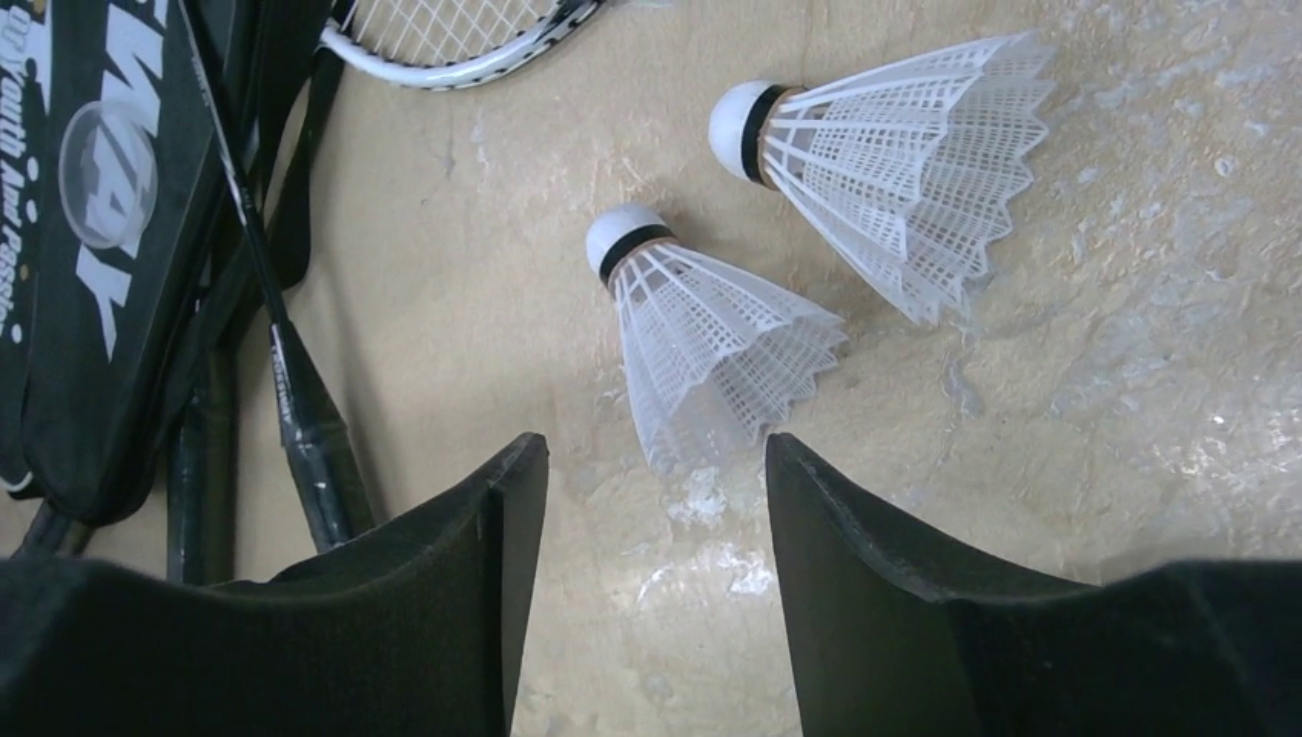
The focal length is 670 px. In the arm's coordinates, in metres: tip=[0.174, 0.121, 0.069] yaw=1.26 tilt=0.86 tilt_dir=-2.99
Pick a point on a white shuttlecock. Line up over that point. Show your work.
White shuttlecock: pixel (730, 341)
Spot straight below the gripper: (757, 398)
Offset right in the picture ≈ 0.008 m (measured in the arm's xy plane; from this camera angle, the point appears left of the landing spot)
Offset up in the picture ≈ 0.021 m
Picture right, in the arm's axes = (cos(yaw), sin(yaw)) = (cos(1.26), sin(1.26)) = (0.306, 0.952)
Picture up, in the arm's axes = (-sin(yaw), cos(yaw)) = (-0.952, 0.306)
Move = offset right × picture right + offset up × picture up = 0.008 × (0.306, 0.952) + 0.021 × (-0.952, 0.306) = (-0.018, 0.014) m
New position = tip + move = (0.174, 0.121) + (-0.018, 0.014) = (0.156, 0.135) m
Distance to move = √((-0.018)² + 0.014²) = 0.023 m
Lined up to begin with (within 0.02 m)? 0.023 ≥ 0.02, so no
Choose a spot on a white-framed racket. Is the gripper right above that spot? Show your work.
White-framed racket: pixel (432, 45)
Spot straight below the gripper: (757, 398)
Offset right in the picture ≈ -0.121 m
Offset up in the picture ≈ 0.120 m
Picture right, in the arm's axes = (cos(yaw), sin(yaw)) = (cos(1.26), sin(1.26)) = (0.306, 0.952)
Picture up, in the arm's axes = (-sin(yaw), cos(yaw)) = (-0.952, 0.306)
Move = offset right × picture right + offset up × picture up = -0.121 × (0.306, 0.952) + 0.120 × (-0.952, 0.306) = (-0.151, -0.078) m
New position = tip + move = (0.174, 0.121) + (-0.151, -0.078) = (0.023, 0.043) m
Distance to move = √((-0.151)² + (-0.078)²) = 0.170 m
Lined up (within 0.02 m)? 0.170 ≥ 0.02, so no
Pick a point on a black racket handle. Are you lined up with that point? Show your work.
Black racket handle: pixel (313, 430)
Spot straight below the gripper: (757, 398)
Offset right in the picture ≈ -0.178 m
Offset up in the picture ≈ -0.025 m
Picture right, in the arm's axes = (cos(yaw), sin(yaw)) = (cos(1.26), sin(1.26)) = (0.306, 0.952)
Picture up, in the arm's axes = (-sin(yaw), cos(yaw)) = (-0.952, 0.306)
Move = offset right × picture right + offset up × picture up = -0.178 × (0.306, 0.952) + (-0.025) × (-0.952, 0.306) = (-0.031, -0.177) m
New position = tip + move = (0.174, 0.121) + (-0.031, -0.177) = (0.143, -0.056) m
Distance to move = √((-0.031)² + (-0.177)²) = 0.180 m
Lined up (within 0.02 m)? 0.180 ≥ 0.02, so no
